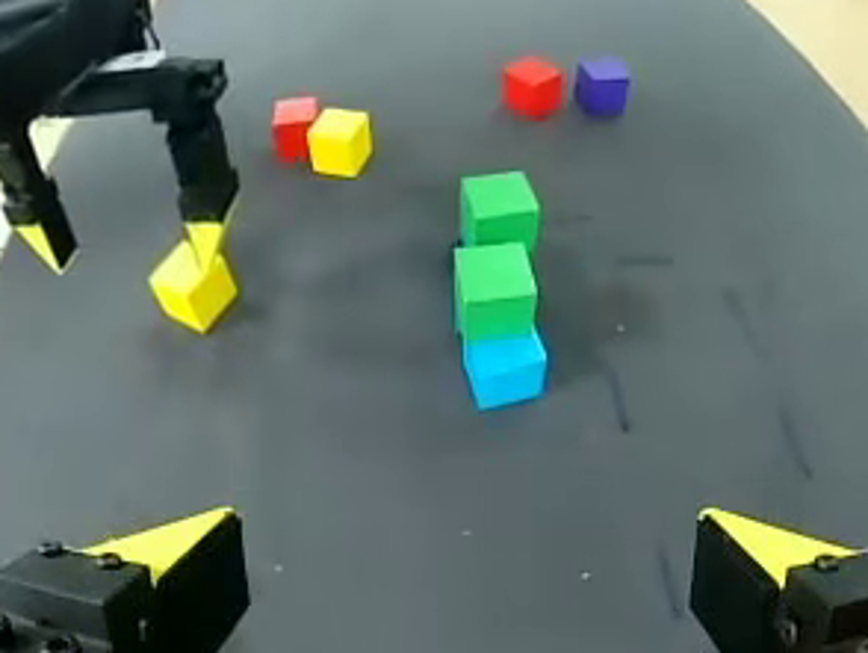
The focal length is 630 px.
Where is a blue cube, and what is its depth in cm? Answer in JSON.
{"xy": [503, 367], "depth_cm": 26.3}
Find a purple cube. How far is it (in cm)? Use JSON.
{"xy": [600, 78], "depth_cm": 41.9}
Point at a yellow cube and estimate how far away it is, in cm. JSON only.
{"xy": [193, 285], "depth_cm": 28.3}
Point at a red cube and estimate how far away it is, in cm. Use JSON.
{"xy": [535, 84], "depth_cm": 41.0}
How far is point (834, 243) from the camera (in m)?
0.364
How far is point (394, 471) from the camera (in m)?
0.260
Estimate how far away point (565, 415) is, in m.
0.282
